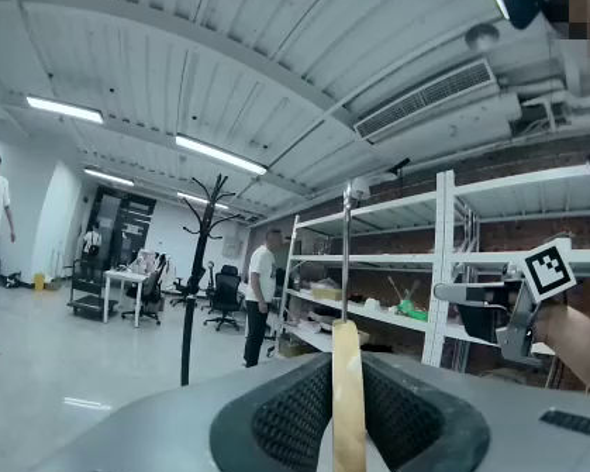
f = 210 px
The surface at (307, 296) is at a depth of 7.2 ft.
The surface at (379, 314) is at a depth of 4.5 ft.
The surface at (183, 189) is at a depth of 16.3 ft.
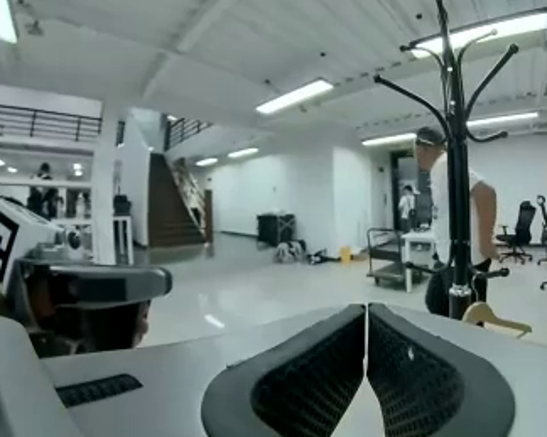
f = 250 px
The surface at (140, 53) is at a depth of 9.0 ft.
The surface at (352, 122) is at a depth of 16.0 ft.
The surface at (306, 68) is at a depth of 9.5 ft.
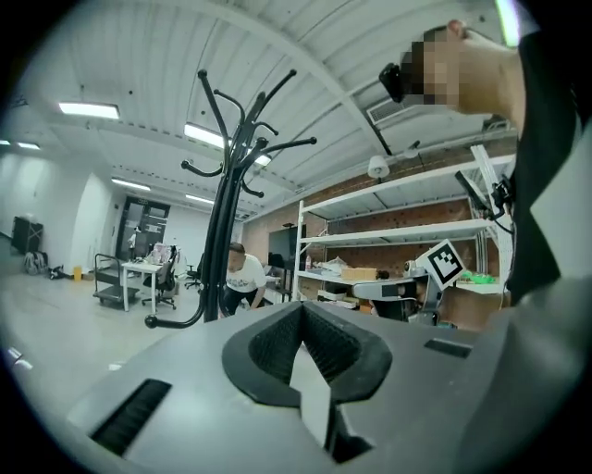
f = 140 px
The surface at (203, 294) is at a depth of 0.8 ft.
The surface at (360, 159) is at a depth of 7.0 ft.
The surface at (380, 302) is at a depth of 0.8 ft.
